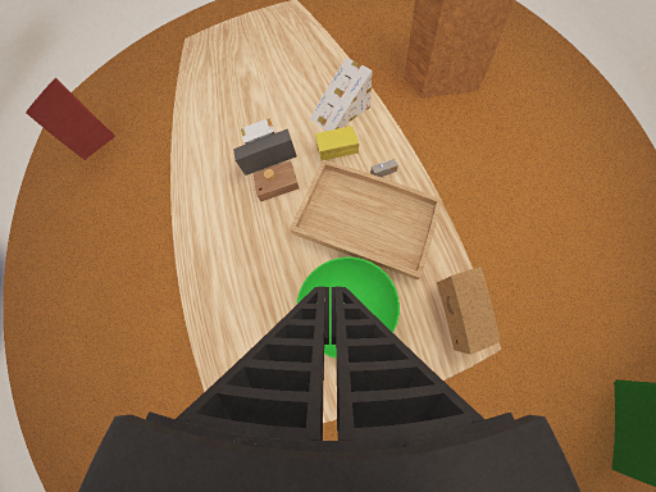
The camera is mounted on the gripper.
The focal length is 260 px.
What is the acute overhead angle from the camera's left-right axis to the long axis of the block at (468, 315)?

78 degrees

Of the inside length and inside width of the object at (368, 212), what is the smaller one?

140 mm

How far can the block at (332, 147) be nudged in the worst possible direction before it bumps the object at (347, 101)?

17 mm

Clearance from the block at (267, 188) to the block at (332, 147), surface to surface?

60 mm

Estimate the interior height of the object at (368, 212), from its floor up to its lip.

17 mm

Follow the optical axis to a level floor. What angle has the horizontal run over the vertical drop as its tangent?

17 degrees

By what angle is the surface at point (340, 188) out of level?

0 degrees

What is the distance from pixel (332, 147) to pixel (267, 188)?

153 mm

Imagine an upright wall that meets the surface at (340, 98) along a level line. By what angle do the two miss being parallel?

48 degrees

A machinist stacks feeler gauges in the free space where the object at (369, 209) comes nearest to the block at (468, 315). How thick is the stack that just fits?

37 mm

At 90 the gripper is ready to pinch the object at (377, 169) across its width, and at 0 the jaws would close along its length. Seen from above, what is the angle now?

21 degrees

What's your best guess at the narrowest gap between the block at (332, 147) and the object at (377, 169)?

55 mm

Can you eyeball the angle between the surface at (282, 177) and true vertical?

89 degrees

